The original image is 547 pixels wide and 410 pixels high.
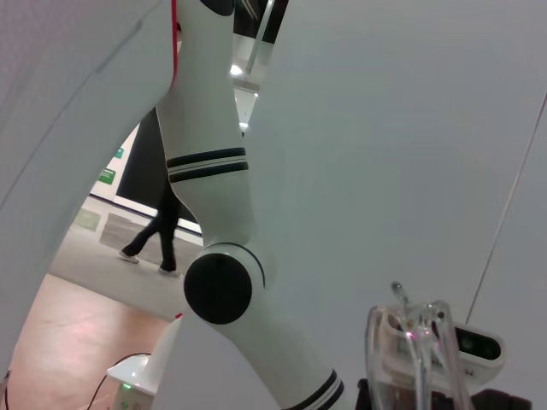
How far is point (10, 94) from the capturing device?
22.4 cm

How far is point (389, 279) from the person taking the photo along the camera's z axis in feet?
2.36

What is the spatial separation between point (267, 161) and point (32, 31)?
1.795 feet

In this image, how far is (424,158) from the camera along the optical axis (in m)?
0.73

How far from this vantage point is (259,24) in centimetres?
439.1

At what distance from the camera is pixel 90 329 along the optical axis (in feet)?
8.97

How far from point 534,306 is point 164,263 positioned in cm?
401.3

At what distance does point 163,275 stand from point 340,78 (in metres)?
3.58

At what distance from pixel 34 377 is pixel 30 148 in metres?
2.18

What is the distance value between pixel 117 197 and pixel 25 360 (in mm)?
2695

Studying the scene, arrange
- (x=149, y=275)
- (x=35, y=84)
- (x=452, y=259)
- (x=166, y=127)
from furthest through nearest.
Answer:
(x=149, y=275) > (x=452, y=259) > (x=166, y=127) > (x=35, y=84)

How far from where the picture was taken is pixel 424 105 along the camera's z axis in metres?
0.73

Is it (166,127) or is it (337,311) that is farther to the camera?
(337,311)

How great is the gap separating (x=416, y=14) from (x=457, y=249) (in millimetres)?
342

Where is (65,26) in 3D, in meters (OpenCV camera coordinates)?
(-0.099, -0.084, 0.242)

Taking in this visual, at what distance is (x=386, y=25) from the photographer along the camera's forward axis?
2.482 ft

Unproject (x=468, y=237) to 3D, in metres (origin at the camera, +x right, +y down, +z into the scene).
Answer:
(0.256, 0.040, 0.705)

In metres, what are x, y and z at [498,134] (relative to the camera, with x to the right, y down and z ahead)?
(0.300, -0.100, 0.714)

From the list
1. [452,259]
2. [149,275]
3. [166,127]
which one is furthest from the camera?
[149,275]

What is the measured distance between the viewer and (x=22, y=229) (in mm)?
264

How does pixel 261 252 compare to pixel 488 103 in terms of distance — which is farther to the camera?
pixel 488 103

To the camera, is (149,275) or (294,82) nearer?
(294,82)

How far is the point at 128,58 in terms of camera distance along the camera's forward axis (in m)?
0.31
